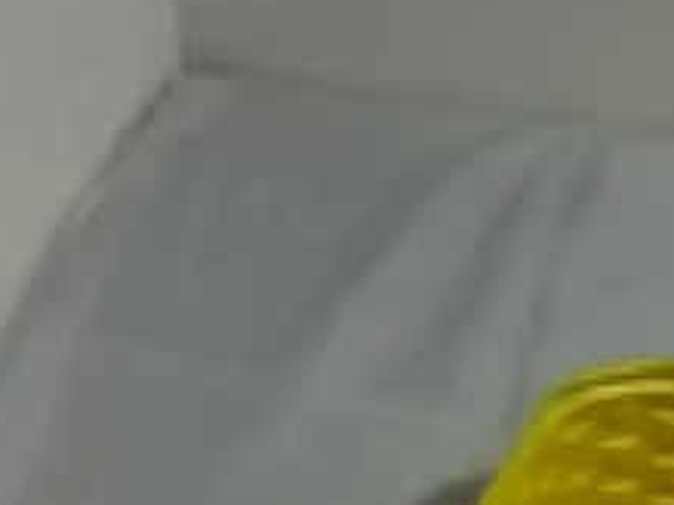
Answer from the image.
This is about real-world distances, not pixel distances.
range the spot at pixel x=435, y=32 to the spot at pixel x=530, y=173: 4 inches.
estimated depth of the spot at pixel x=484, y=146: 26 inches.
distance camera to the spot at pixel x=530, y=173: 25 inches.
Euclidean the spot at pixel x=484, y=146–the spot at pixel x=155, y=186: 7 inches.
